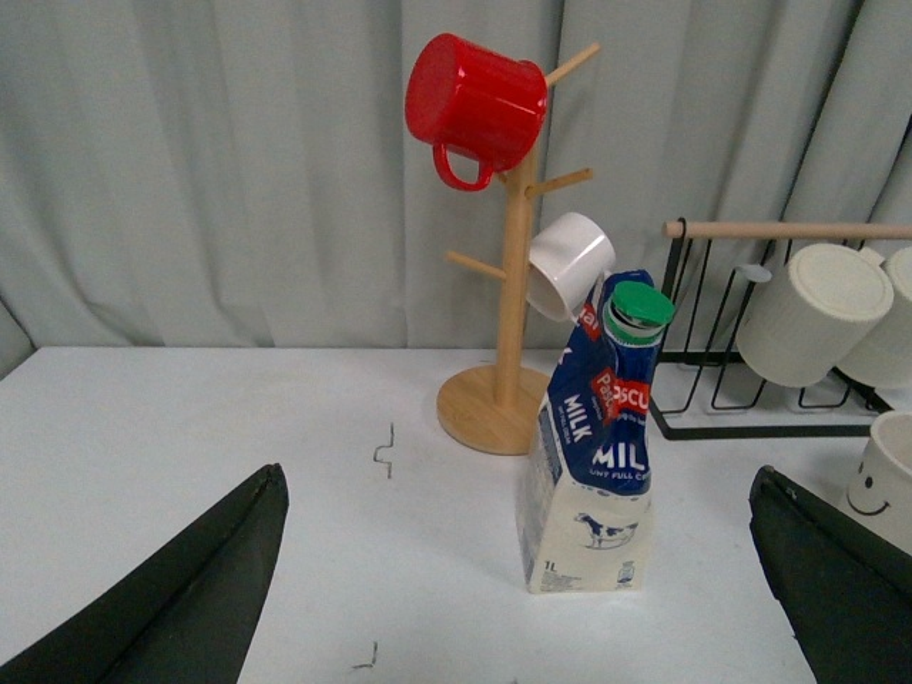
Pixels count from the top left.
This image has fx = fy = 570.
Operator: whats the distance to the milk from the gripper fingers
Robot: Approx. 20.6 cm.
